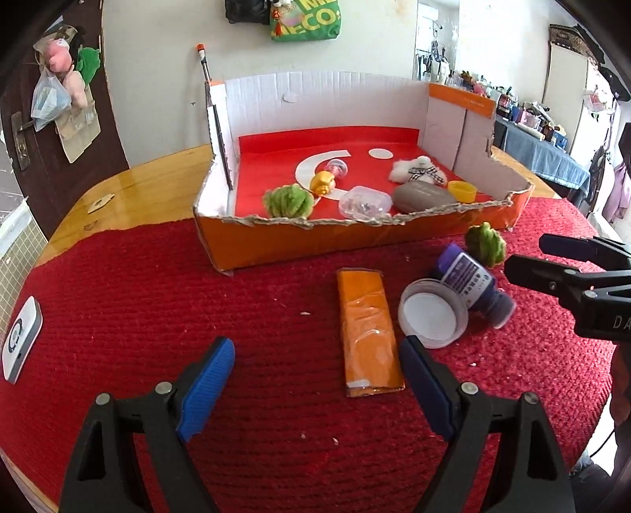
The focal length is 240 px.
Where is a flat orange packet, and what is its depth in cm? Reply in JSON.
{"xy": [368, 334], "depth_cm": 11.3}
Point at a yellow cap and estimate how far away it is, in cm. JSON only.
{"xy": [462, 191], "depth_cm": 18.6}
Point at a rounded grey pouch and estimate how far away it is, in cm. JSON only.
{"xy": [424, 195], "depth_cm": 16.7}
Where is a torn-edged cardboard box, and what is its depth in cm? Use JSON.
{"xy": [355, 240], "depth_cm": 14.4}
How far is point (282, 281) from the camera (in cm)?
14.4
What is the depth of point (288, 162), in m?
0.253
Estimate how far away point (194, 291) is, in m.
0.139
